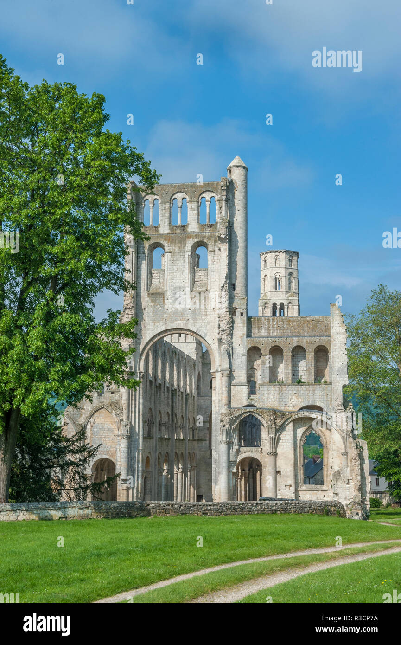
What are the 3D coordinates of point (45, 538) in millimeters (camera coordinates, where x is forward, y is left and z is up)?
(16734, 4027, -5600)

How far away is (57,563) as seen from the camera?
13578mm

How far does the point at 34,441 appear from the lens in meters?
24.2

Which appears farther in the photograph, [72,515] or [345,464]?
[345,464]

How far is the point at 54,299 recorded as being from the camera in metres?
21.6

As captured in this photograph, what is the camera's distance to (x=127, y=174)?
2431 cm

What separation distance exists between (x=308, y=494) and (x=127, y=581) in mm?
25492

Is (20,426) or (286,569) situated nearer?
(286,569)

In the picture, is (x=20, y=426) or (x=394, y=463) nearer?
(x=20, y=426)

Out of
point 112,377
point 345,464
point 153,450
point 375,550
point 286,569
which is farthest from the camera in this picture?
point 153,450

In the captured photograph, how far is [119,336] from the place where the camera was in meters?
22.8

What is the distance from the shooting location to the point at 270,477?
1432 inches

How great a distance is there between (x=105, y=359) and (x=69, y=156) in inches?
279

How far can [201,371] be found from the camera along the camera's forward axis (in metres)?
58.4

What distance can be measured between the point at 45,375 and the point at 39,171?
6.94 meters

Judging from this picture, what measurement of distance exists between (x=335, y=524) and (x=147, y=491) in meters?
20.9

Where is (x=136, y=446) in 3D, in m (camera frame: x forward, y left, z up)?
(38.31, 3.81, -7.38)

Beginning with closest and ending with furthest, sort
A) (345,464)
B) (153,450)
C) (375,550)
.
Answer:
(375,550) → (345,464) → (153,450)

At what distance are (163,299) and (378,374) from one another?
14.2 metres

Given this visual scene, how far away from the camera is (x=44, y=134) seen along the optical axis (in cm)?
2281

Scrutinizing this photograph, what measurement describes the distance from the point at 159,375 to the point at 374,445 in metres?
15.7

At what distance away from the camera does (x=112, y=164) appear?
2317 centimetres

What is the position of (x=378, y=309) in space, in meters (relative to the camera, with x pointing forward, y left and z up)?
(41.72, -11.51, 0.83)
